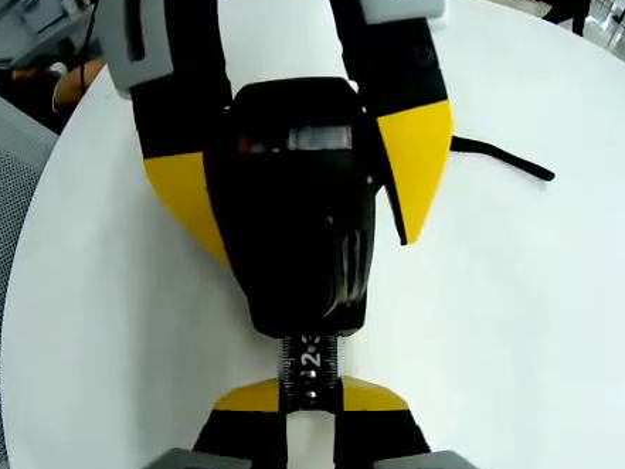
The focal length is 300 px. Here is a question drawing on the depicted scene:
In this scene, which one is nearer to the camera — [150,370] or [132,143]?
[150,370]

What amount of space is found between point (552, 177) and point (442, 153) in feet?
0.484

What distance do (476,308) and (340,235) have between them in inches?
3.94

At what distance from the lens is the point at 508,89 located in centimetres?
20.4

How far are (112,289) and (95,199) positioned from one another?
2.98 inches

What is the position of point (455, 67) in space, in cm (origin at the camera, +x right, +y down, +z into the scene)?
(12.7, -15.0, 21.5)

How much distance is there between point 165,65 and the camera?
0.214ft

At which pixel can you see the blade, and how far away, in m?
(311, 360), 0.113 m

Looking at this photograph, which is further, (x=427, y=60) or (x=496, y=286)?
(x=496, y=286)

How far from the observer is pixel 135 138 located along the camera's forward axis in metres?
0.195

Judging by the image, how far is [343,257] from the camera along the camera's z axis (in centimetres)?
8.0

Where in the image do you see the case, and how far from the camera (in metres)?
(298, 208), 0.076 metres

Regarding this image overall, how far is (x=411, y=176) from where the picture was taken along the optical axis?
80 millimetres

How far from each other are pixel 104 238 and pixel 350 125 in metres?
0.169

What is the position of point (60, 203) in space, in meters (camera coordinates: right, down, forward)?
(-0.202, -0.026, 0.175)

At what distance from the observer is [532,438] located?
0.320 feet

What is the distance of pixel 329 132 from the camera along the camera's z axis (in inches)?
2.95

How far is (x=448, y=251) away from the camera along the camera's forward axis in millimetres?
145

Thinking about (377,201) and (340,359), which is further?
(377,201)
